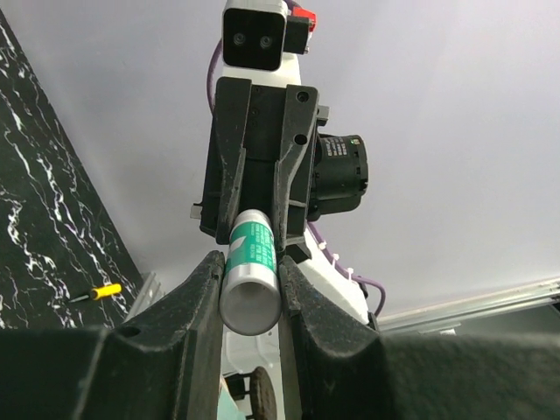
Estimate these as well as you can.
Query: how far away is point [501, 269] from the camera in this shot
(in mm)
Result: Maybe 877 millimetres.
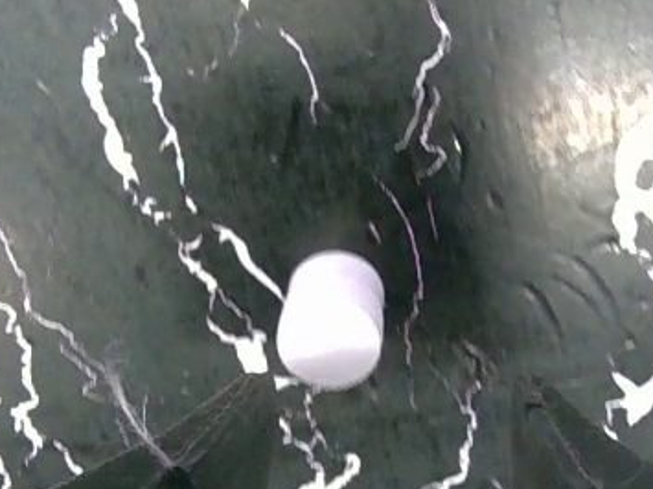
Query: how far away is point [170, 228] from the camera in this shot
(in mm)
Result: Maybe 166 millimetres.
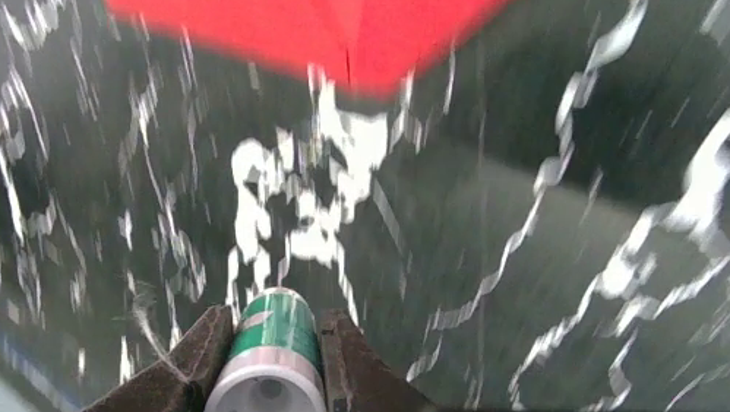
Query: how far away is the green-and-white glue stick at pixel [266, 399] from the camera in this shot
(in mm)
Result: Maybe 111 millimetres.
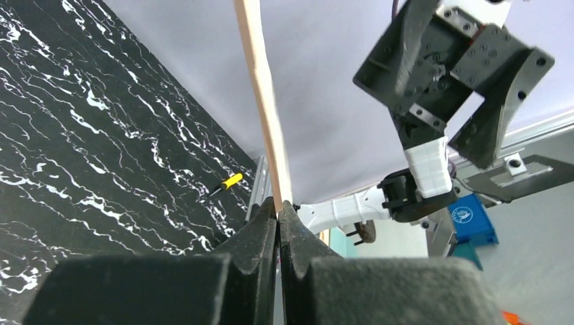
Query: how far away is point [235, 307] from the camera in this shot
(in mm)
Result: Maybe 42 millimetres.
